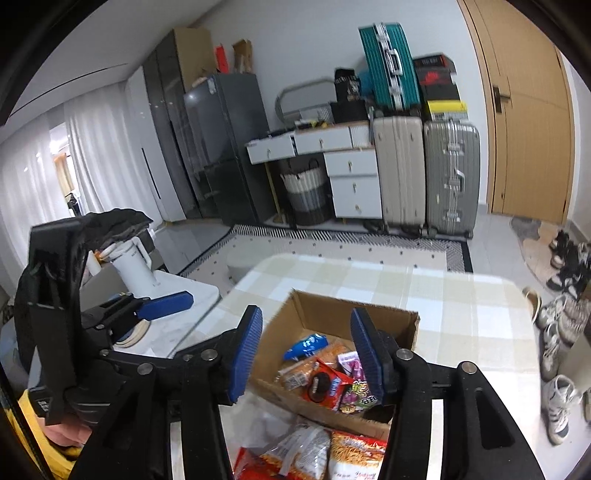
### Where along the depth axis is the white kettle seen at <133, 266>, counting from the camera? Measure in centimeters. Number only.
83.9

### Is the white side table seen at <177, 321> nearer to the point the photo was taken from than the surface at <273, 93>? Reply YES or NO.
YES

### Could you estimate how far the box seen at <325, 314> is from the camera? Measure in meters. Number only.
0.379

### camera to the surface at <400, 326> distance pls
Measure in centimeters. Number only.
30.9

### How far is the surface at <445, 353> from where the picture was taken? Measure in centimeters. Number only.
32.1

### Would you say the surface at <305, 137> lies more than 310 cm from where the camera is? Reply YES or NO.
NO

